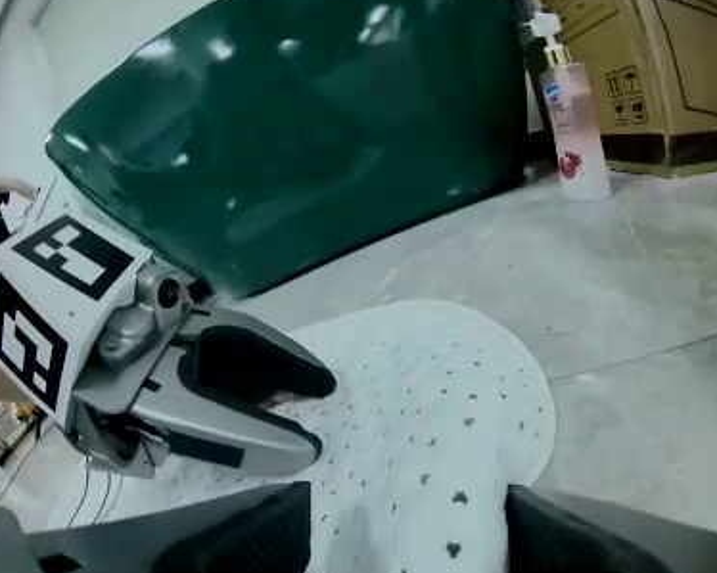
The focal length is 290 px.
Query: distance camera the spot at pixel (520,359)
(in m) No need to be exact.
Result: 0.13 meters.
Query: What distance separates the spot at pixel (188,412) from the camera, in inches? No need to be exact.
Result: 5 inches.
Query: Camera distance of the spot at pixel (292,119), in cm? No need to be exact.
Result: 48 centimeters.
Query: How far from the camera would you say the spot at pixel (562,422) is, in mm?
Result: 95 millimeters.
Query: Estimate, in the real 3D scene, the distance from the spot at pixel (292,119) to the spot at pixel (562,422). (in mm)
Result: 556 millimeters.
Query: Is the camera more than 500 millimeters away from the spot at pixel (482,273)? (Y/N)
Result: N.
